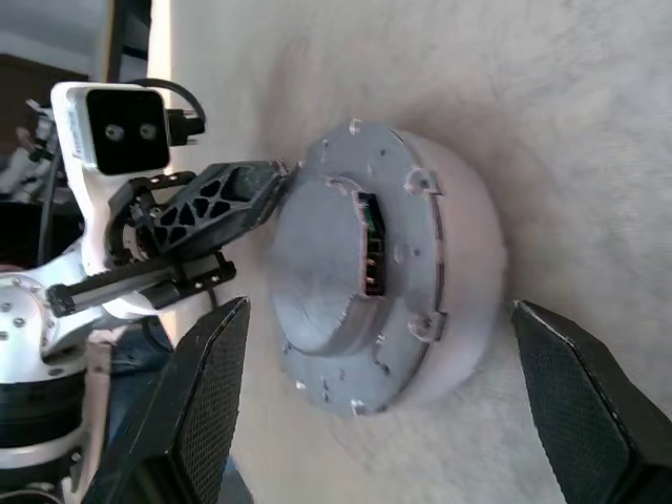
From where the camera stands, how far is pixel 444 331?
9.7cm

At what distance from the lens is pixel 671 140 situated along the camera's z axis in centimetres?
8.9

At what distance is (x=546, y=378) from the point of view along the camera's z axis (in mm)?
84

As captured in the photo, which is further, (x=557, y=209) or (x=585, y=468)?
(x=557, y=209)

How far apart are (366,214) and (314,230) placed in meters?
0.023

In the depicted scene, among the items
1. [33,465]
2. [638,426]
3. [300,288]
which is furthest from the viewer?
[33,465]

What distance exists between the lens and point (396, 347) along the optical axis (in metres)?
0.103

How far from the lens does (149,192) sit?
19.0cm

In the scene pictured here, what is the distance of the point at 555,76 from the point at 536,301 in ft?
0.201

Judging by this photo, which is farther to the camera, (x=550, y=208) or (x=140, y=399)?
(x=550, y=208)

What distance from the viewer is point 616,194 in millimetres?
97

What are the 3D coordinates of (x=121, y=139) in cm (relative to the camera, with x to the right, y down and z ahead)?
(-9.6, -5.2, 18.9)

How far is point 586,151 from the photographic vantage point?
0.103 meters

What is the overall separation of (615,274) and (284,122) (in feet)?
0.629

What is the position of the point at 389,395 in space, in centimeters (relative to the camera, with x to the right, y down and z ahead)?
(1.6, 3.8, 11.1)

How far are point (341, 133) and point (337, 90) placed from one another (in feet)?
0.248

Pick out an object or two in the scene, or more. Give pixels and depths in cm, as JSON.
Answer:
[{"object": "housing", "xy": [461, 305], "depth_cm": 10.2}, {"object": "flat grey lid", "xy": [327, 285], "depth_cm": 12.3}]

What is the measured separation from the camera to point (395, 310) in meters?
0.107
